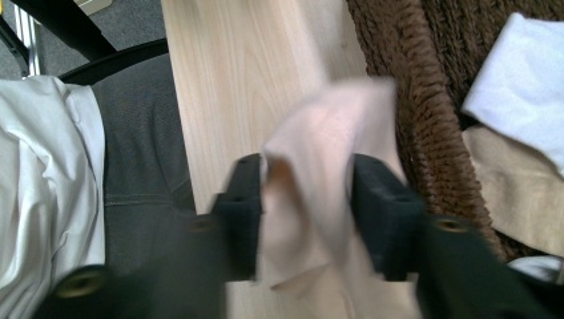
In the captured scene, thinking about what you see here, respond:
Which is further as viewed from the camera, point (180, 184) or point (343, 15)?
point (180, 184)

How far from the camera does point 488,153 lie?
0.620 ft

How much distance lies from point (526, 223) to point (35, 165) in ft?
1.270

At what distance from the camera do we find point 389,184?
8.4 centimetres

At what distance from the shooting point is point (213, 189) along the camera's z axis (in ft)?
0.773

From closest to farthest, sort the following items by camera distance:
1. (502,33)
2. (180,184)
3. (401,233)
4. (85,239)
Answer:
1. (401,233)
2. (502,33)
3. (85,239)
4. (180,184)

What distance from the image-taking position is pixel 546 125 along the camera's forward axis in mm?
180

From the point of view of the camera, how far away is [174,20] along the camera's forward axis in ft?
0.881

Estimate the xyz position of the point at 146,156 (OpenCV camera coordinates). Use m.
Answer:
(-0.158, -0.003, 0.339)

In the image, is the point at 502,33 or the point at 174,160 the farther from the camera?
the point at 174,160

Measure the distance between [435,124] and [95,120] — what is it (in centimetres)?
35.8

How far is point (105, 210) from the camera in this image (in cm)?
31.0

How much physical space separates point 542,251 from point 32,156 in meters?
0.404

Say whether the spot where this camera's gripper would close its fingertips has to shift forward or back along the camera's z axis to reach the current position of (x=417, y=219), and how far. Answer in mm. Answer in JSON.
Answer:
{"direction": "back", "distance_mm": 40}

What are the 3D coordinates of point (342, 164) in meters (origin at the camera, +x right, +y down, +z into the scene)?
(0.021, 0.002, 0.100)

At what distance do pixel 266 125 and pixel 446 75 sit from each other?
140mm

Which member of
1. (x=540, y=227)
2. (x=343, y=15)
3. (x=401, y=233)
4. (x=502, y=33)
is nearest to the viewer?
(x=401, y=233)

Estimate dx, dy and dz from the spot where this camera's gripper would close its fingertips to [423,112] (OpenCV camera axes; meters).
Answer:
(0.049, -0.025, 0.004)

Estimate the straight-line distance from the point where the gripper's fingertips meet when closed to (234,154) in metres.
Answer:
0.134

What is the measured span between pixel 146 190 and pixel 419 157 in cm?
29.5

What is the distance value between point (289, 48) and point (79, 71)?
42.9cm

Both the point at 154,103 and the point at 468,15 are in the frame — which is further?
the point at 154,103

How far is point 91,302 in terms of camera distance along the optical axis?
1.97 inches

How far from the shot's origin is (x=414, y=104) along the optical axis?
0.122 meters

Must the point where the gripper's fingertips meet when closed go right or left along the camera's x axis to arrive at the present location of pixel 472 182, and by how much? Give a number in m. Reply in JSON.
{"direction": "right", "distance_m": 0.058}

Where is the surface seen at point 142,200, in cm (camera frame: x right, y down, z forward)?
(-15.9, 4.7, 33.1)

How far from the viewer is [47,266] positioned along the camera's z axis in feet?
0.867
